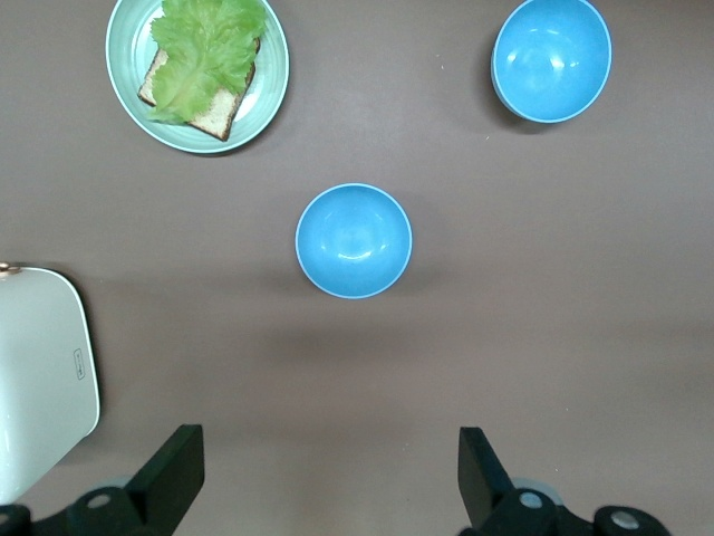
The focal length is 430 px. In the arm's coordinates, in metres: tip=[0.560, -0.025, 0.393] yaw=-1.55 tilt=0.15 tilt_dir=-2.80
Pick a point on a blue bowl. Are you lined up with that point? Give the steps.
Blue bowl: pixel (353, 239)
Where the gripper would land: (337, 253)
Gap right in the image ≈ 0.019 m
Gap up in the image ≈ 0.017 m
Image right, in the arm's axes = (cos(yaw), sin(yaw)) = (cos(-1.55), sin(-1.55)) = (0.021, -1.000)
Image up, in the arm's axes = (-sin(yaw), cos(yaw)) = (1.000, 0.021)
Move = gap right · image right + gap up · image up = 0.019 · (0.021, -1.000) + 0.017 · (1.000, 0.021) = (0.017, -0.019) m
Goal = tip + move = (0.560, -0.025) + (0.017, -0.019) = (0.577, -0.044) m
Distance to move = √(0.017² + (-0.019)²) = 0.025 m
Lined up (within 0.02 m)? 0.025 ≥ 0.02, so no
